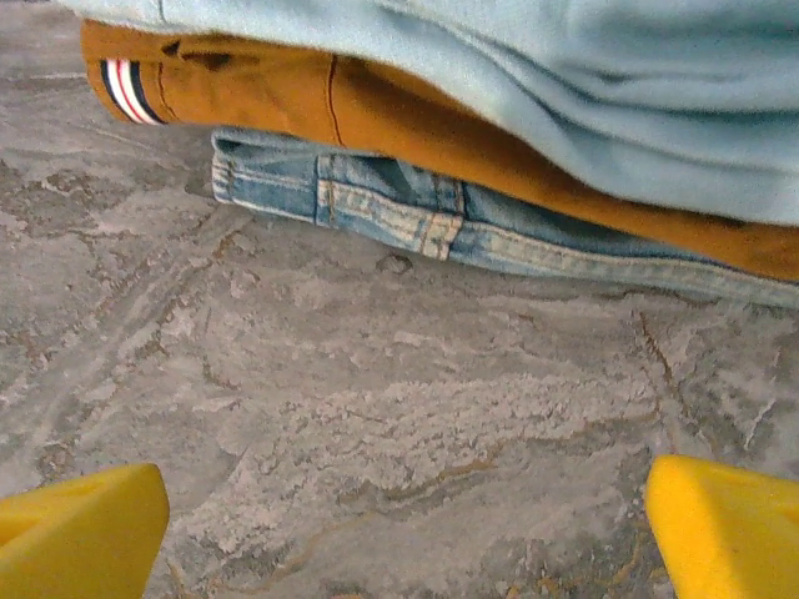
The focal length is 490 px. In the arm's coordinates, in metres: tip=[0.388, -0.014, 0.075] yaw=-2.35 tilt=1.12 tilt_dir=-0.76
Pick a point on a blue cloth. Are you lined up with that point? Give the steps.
Blue cloth: at (412, 209)
Going straight down, the gripper lands at: (414, 550)
Error right in the image: about 0.003 m
Error up in the image: about 0.110 m
Image right, in the arm's axes = (cos(yaw), sin(yaw)) = (cos(-2.35), sin(-2.35)) = (-0.703, -0.711)
Image up, in the arm's axes = (-sin(yaw), cos(yaw)) = (0.711, -0.703)
Move = error right * image right + error up * image up = 0.003 * (-0.703, -0.711) + 0.110 * (0.711, -0.703) = (0.076, -0.079) m
Goal = tip + move = (0.388, -0.014) + (0.076, -0.079) = (0.464, -0.093) m
Distance to move = sqrt(0.076^2 + (-0.079)^2) = 0.110 m
Lined up (within 0.02 m)? 0.110 >= 0.02, so no
